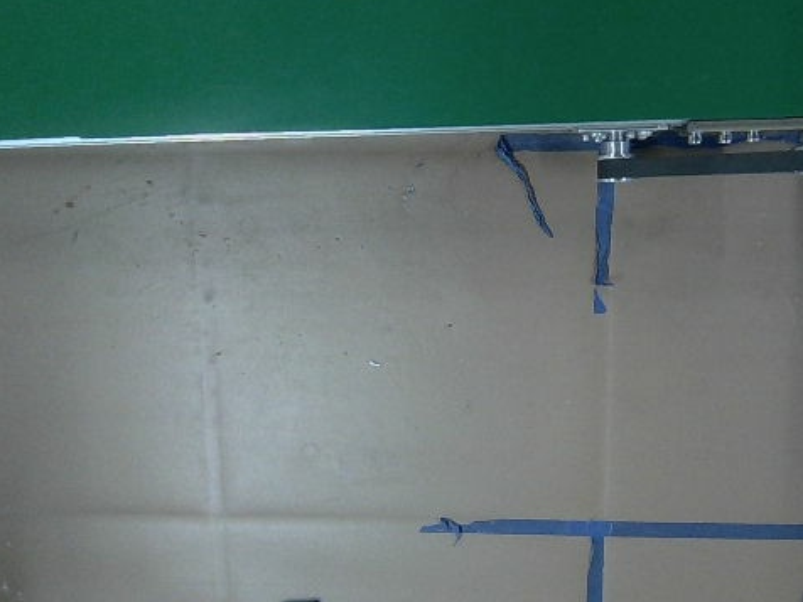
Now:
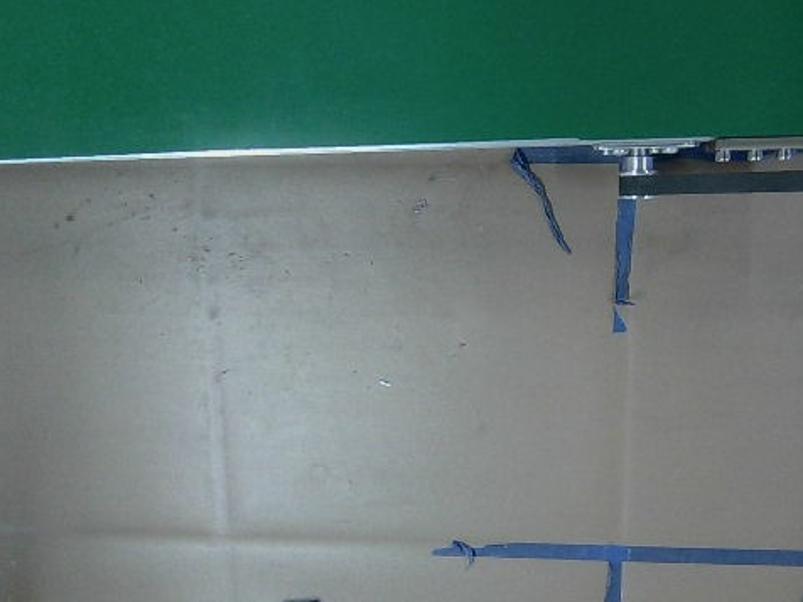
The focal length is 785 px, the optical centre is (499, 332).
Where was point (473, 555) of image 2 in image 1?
[460, 532]
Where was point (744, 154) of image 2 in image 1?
[715, 136]
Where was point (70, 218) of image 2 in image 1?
[69, 204]
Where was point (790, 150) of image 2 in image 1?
[758, 133]
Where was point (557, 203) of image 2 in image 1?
[539, 188]
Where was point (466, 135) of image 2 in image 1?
[452, 119]
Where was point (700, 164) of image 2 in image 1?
[674, 149]
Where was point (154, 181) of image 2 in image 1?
[152, 168]
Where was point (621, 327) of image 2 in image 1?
[601, 309]
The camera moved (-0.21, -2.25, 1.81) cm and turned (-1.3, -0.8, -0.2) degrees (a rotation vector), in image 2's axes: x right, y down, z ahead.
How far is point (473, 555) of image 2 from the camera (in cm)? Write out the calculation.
Same point in image 1: (460, 532)
Lens distortion: small
Without the rotation = (460, 532) rotated by (1.3, 0.8, 0.2) degrees = (471, 513)
Parallax in y = 513 - 555 = -42 px
Pixels from centre = 513 - 332 = 181 px
Depth = (focal length * move down - pixels from centre * move ahead) / parallax = (785 * (-2.25) - 181 * 1.81) / (-42) = (-1766.25 - 327.61) / (-42) = -2093.86 / (-42) = 49.9 cm
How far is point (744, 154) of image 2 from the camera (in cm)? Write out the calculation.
Same point in image 1: (715, 136)
Lens distortion: small
Without the rotation = (715, 136) rotated by (1.3, 0.8, 0.2) degrees = (729, 117)
Parallax in y = 117 - 154 = -37 px
Pixels from centre = 117 - 332 = -215 px
Depth = (focal length * move down - pixels from centre * move ahead) / parallax = (785 * (-2.25) - (-215) * 1.81) / (-37) = (-1766.25 - (-389.15)) / (-37) = -1377.1 / (-37) = 37.2 cm
